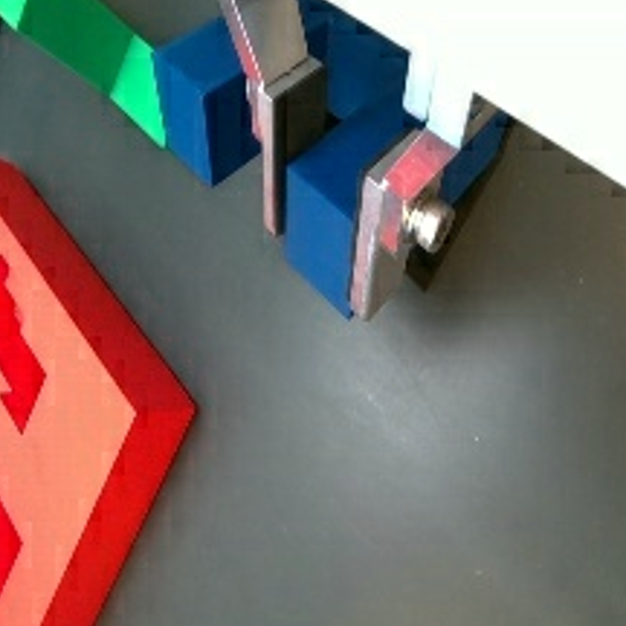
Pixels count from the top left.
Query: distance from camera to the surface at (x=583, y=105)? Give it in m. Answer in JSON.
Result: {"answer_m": 0.065}
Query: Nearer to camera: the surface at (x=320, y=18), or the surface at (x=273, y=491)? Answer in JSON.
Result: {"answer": "surface at (x=320, y=18)"}
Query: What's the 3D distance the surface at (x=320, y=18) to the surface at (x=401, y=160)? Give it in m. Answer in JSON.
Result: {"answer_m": 0.111}
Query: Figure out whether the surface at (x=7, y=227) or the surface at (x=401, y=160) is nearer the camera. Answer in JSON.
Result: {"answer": "surface at (x=401, y=160)"}
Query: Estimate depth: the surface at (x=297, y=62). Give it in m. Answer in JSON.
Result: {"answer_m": 0.140}
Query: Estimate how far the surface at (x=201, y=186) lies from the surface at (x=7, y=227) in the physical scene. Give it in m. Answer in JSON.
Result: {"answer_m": 0.121}
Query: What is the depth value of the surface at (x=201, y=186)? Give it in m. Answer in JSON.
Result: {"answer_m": 0.286}
